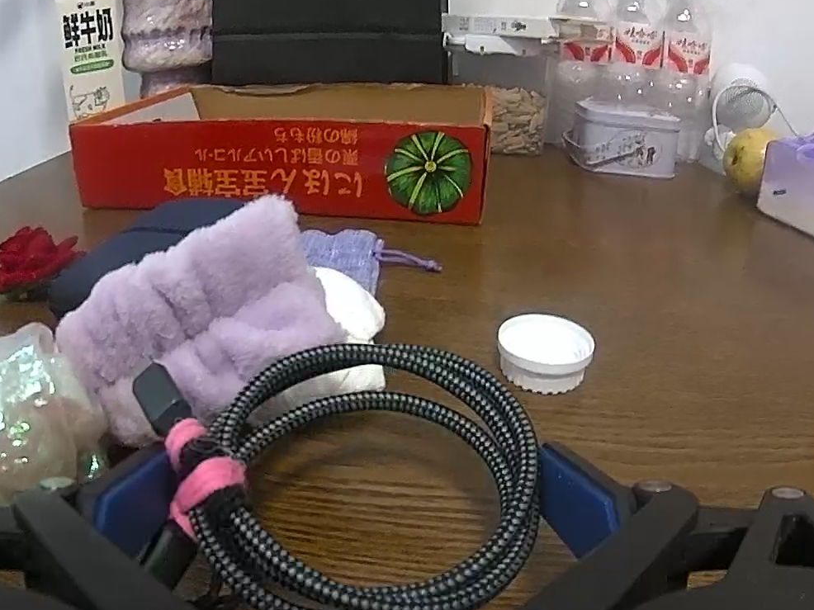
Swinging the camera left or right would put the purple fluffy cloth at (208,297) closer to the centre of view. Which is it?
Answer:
left
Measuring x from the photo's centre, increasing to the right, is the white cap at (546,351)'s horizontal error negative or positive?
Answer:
positive
